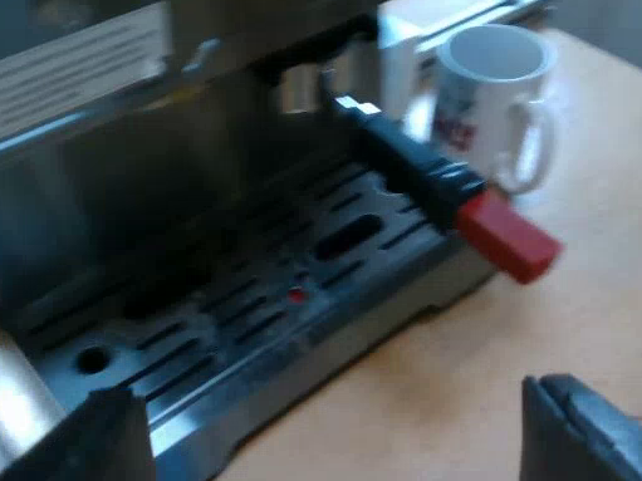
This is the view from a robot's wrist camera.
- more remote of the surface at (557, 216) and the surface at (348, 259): the surface at (557, 216)
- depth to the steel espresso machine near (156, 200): 458 mm
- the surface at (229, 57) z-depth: 289 mm
